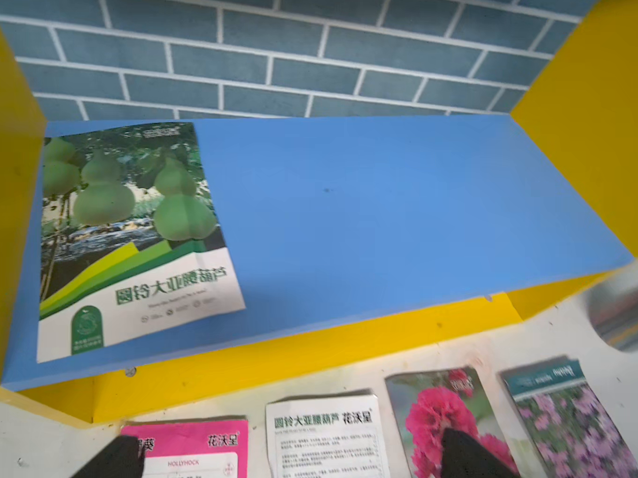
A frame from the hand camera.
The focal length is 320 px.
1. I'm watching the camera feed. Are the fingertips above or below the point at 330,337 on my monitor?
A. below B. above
A
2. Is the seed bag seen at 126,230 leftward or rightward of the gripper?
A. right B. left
B
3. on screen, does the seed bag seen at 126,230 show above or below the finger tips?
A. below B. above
B
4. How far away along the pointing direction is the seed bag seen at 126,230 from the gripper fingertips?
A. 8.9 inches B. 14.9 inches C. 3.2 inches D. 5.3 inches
D
